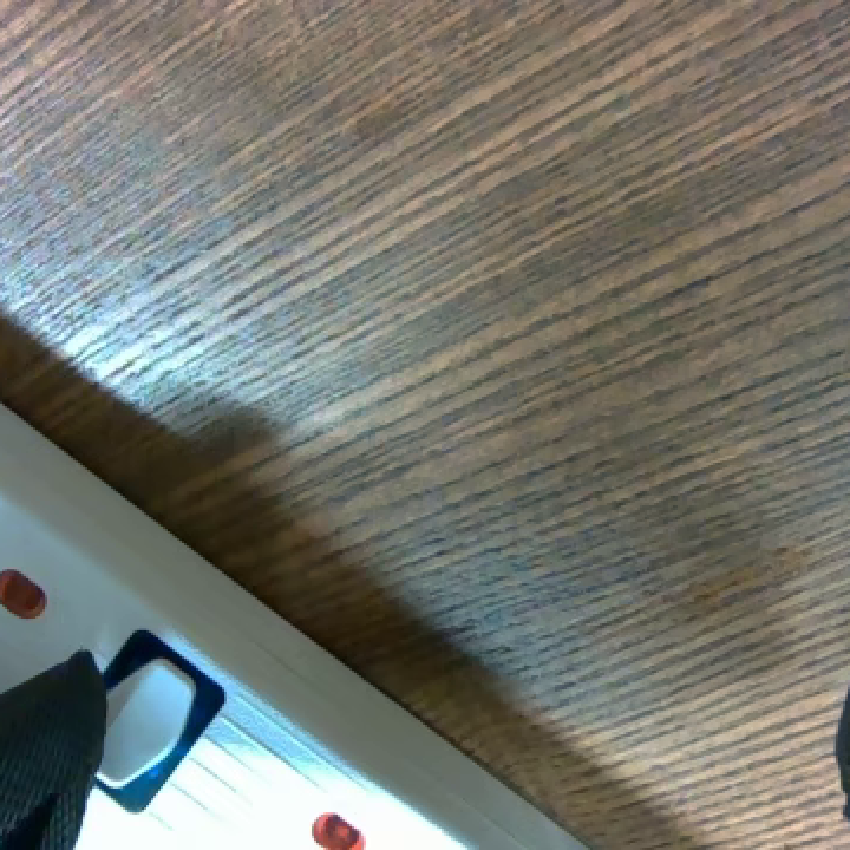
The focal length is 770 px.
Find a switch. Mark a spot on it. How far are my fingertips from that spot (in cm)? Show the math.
Where the fingertips would meet: pixel (470, 703), depth ≈ 9.5 cm
Switch: pixel (152, 697), depth ≈ 10.2 cm
Ahead = object depth − fingertip depth = 10.2 − 9.5 = 0.7 cm
Right of the fingertips ≈ -4.3 cm
Down from the fingertips ≈ 0.2 cm
Total distance = √(ahead² + right² + down²) = √(0.7² + (-4.3)² + 0.2²) = 4.4 cm
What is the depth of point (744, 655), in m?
0.11
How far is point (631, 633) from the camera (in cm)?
11.2
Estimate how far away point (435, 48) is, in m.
0.10
